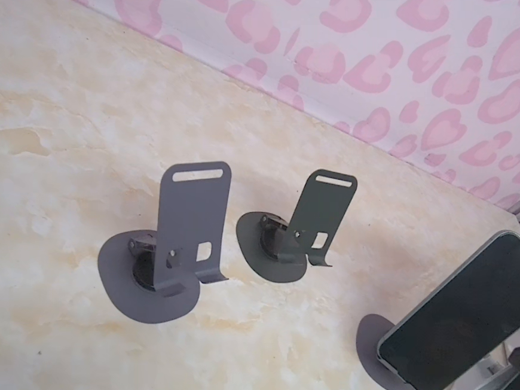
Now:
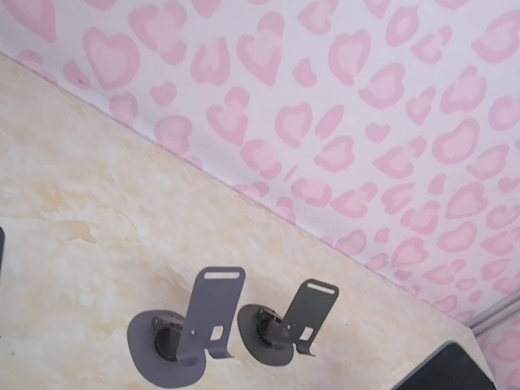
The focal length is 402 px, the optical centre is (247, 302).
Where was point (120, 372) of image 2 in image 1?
[92, 311]
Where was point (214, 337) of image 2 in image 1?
[202, 257]
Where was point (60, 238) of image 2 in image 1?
[0, 152]
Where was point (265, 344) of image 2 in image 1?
[271, 258]
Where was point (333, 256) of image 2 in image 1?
[351, 145]
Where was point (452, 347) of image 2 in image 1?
[505, 240]
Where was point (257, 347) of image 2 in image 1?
[262, 263]
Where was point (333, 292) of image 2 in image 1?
[349, 185]
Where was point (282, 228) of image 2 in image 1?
[286, 116]
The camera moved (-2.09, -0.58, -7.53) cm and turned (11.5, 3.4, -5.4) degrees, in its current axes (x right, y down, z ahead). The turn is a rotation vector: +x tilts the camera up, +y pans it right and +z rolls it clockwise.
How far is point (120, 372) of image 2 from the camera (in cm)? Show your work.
Same point in image 1: (92, 311)
Lens distortion: small
With the camera's turn undone = (92, 311) rotated by (-11.5, -3.4, 5.4) degrees = (56, 378)
Shift in x = 56 - 120 = -64 px
Pixels from centre = 56 - 247 = -191 px
Depth = (focal length · move right - pixels from centre · move ahead) / shift = (402 · (-2.09) - (-191) · (-7.53)) / (-64) = (-840.18 - 1438.23) / (-64) = -2278.41 / (-64) = 35.6 cm
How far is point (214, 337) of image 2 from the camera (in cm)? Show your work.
Same point in image 1: (202, 257)
Lens distortion: small
With the camera's turn undone = (202, 257) rotated by (-11.5, -3.4, 5.4) degrees = (178, 333)
Shift in x = 178 - 214 = -36 px
Pixels from centre = 178 - 247 = -69 px
Depth = (focal length · move right - pixels from centre · move ahead) / shift = (402 · (-2.09) - (-69) · (-7.53)) / (-36) = (-840.18 - 519.57) / (-36) = -1359.75 / (-36) = 37.8 cm
